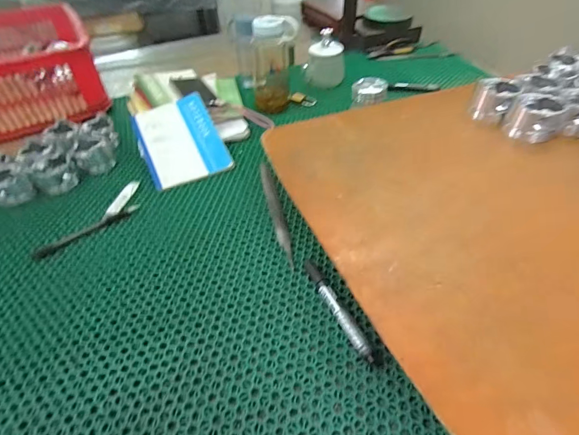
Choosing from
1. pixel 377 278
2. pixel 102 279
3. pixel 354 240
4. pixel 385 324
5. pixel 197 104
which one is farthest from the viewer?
pixel 197 104

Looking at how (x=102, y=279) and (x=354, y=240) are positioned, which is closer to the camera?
(x=354, y=240)

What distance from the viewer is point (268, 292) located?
41.2 cm

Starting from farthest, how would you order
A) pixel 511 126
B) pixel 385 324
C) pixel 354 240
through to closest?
pixel 511 126
pixel 354 240
pixel 385 324

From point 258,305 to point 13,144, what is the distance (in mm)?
578

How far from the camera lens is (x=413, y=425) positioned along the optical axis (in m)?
0.307

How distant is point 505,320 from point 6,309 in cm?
54.3

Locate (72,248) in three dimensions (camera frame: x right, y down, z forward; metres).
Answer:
(-0.306, 0.045, 0.464)

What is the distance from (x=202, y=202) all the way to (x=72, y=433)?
32.6 centimetres

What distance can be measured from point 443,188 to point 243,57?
567 mm

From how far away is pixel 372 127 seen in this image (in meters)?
0.552

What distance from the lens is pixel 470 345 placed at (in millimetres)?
287

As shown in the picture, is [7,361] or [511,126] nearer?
[7,361]

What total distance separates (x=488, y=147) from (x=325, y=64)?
0.432m

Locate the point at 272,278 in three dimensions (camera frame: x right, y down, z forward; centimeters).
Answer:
(-2.2, 7.8, 42.7)

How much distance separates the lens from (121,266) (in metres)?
0.446

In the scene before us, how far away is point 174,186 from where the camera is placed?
562 millimetres

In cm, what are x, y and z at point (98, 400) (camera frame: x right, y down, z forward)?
(-18.9, 18.2, 32.5)

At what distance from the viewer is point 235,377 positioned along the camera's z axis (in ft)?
1.113

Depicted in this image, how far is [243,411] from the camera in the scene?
0.318 metres

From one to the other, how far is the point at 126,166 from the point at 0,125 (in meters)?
0.289

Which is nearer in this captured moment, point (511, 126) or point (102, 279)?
point (102, 279)

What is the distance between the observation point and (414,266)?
0.348 meters
